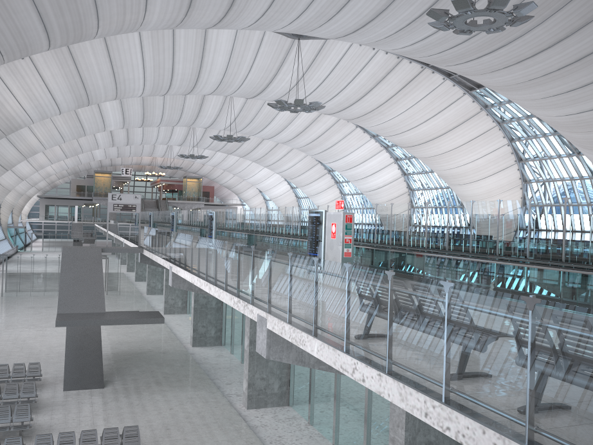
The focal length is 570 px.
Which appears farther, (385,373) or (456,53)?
(456,53)

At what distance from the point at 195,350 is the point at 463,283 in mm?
19180

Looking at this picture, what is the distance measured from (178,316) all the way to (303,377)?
20.3 m

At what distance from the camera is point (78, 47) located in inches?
1407

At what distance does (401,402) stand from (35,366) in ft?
64.5

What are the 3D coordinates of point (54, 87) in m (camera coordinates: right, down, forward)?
(-16.11, -9.01, 37.83)

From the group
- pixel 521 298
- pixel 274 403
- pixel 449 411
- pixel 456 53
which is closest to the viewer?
pixel 521 298

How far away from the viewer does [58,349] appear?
2725cm

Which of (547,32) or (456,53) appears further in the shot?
(456,53)

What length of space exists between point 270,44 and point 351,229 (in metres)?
28.3

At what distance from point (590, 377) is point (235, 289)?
8.38 metres

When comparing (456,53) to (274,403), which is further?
(456,53)

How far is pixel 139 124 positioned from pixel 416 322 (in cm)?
5960

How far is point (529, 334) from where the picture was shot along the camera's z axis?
4046mm

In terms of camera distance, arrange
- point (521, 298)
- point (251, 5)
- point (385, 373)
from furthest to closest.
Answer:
point (251, 5) → point (385, 373) → point (521, 298)

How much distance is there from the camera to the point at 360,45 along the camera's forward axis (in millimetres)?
41048

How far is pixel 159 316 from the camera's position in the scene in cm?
2075

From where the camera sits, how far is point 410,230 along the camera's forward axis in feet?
55.5

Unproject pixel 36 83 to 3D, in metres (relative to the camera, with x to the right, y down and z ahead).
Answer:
(-16.85, -8.97, 36.82)

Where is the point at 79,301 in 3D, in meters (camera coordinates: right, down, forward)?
(-8.20, 3.00, 21.52)

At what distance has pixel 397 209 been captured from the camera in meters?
17.6

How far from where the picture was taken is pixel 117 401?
65.4 ft

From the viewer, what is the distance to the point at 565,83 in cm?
3330
